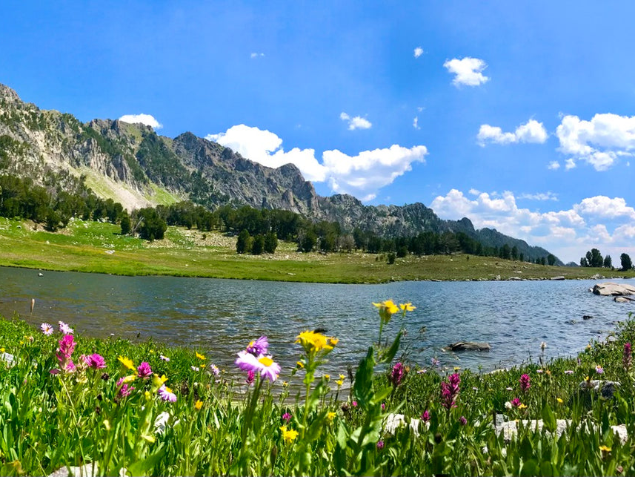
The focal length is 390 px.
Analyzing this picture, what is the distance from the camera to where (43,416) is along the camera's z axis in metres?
3.54

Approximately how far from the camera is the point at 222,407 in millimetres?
4551

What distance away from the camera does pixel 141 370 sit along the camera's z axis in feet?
10.9

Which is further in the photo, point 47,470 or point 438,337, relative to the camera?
point 438,337

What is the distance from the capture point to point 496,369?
15562 mm

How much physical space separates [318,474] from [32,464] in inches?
87.1

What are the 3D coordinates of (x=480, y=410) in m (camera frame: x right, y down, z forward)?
(2.45, 2.61, 6.03)

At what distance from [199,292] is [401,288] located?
41672 millimetres

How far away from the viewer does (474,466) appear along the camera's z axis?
2494mm

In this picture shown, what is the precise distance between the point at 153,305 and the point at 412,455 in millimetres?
33038

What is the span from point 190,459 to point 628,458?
301cm

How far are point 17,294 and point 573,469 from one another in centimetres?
3814

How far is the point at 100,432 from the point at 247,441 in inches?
55.1

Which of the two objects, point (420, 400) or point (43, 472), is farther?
point (420, 400)

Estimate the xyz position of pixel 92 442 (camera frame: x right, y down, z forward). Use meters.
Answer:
(-1.73, 1.57, 2.86)

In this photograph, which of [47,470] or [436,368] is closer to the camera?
[47,470]

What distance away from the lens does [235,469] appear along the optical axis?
2326 mm

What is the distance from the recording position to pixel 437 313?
3681 centimetres

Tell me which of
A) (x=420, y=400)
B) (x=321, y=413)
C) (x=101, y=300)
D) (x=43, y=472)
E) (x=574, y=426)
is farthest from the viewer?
(x=101, y=300)

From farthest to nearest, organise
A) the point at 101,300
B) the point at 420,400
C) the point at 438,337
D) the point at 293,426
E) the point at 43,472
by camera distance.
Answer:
the point at 101,300 > the point at 438,337 > the point at 420,400 > the point at 293,426 > the point at 43,472

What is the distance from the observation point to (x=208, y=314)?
29.5m

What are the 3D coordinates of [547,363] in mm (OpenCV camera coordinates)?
(8687, 4755, 15309)

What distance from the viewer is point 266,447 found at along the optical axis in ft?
10.2
